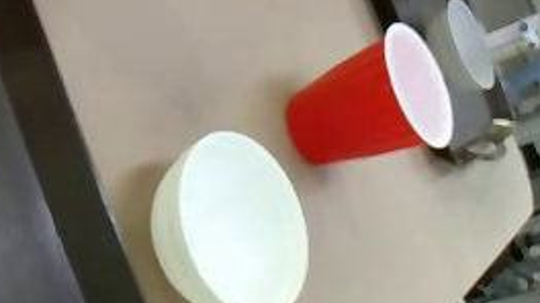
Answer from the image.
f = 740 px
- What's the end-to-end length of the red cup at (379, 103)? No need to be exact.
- around 0.13 meters
